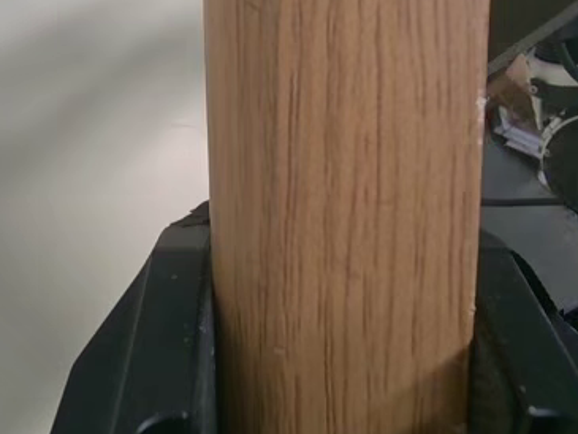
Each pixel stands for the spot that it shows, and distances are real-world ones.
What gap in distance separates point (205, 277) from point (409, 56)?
3.4 cm

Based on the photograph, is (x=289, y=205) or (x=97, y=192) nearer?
(x=289, y=205)

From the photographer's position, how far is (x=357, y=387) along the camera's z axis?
69 millimetres

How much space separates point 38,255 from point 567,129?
0.256 meters

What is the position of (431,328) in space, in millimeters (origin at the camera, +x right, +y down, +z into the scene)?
(15, 12, 68)

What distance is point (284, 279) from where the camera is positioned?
6.6 cm

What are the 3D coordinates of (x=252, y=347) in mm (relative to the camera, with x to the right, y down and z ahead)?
(-4, 14, 69)

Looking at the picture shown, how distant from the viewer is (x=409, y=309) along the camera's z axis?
68 mm

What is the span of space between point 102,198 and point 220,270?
224mm

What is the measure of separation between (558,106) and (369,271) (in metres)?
0.286

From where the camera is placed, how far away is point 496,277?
75 mm

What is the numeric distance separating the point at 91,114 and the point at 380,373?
0.868 feet

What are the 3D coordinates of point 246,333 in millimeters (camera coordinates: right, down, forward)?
(-5, 13, 69)

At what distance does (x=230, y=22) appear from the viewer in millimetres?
65

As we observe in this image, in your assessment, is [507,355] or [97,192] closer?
[507,355]

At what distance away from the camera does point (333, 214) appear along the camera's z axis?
0.214 ft

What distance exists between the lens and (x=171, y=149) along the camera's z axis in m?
0.326

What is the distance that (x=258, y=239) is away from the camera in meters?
0.066

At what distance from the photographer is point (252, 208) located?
0.216 feet

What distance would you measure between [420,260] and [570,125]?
0.283 meters

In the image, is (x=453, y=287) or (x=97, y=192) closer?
(x=453, y=287)
